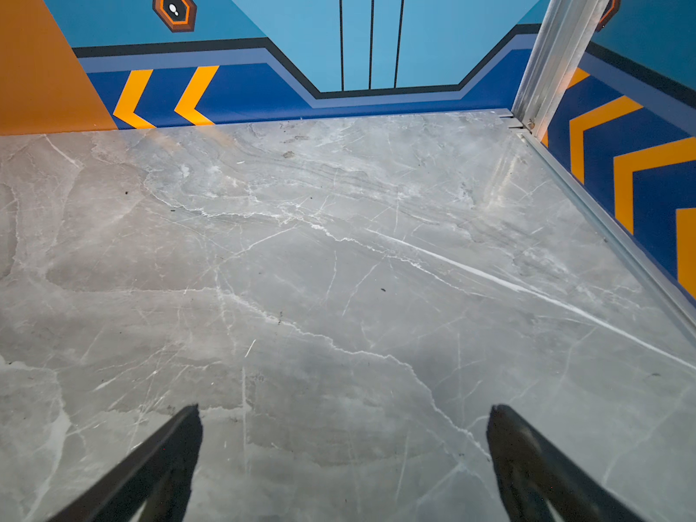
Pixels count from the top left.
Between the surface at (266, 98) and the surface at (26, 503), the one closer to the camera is the surface at (26, 503).
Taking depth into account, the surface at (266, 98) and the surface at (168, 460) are 43.0 cm apart.
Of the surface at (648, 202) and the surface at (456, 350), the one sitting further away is the surface at (648, 202).
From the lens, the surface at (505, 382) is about 17.6 cm away.
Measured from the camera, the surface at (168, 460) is 7.5 cm away.
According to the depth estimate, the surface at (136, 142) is 35.9 cm from the camera.
